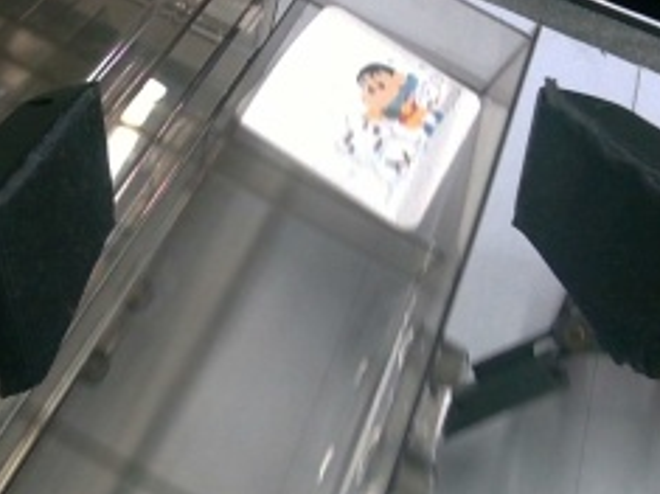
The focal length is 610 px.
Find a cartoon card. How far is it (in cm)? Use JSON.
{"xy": [369, 116], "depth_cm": 17.6}
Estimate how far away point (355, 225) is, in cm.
24.3
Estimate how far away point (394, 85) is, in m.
0.184
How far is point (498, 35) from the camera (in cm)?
18.2
